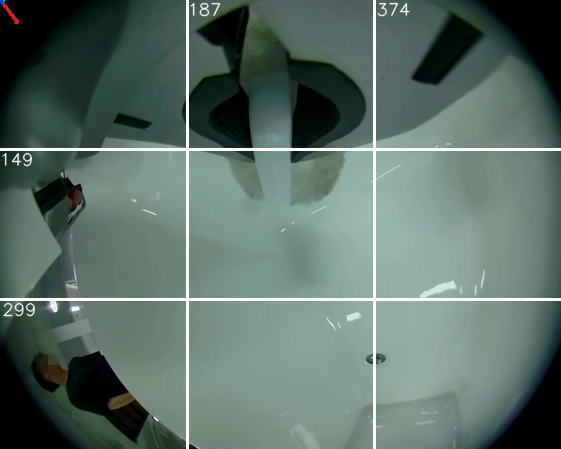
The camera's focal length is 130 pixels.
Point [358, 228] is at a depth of 26.2 cm.
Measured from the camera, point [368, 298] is 26.0 cm away.
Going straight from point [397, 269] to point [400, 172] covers 20.5 cm.
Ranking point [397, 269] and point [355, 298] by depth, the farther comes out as point [355, 298].
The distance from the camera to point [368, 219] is 24.9 cm.
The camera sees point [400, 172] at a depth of 20.4 cm.
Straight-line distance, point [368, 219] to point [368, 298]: 19.0 cm.
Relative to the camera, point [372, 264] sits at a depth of 25.3 cm.
